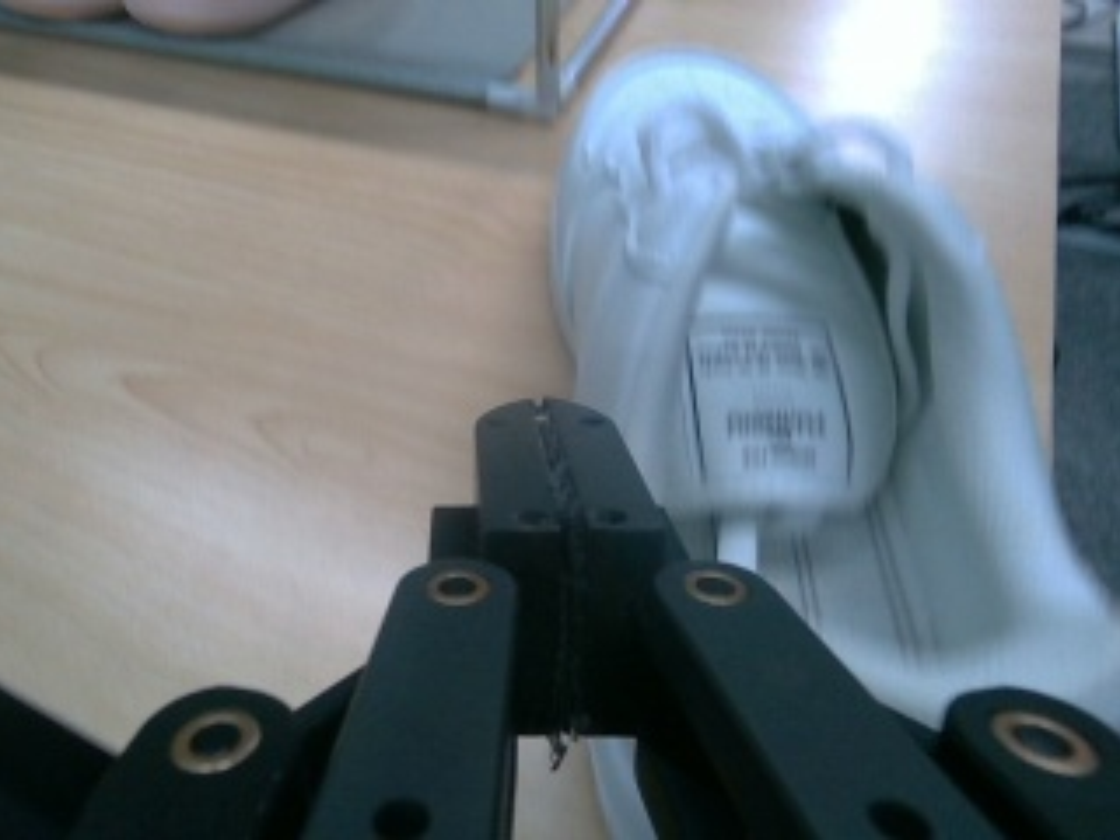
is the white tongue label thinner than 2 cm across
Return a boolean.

false

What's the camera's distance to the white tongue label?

17.8 cm

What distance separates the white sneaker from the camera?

18.6 cm

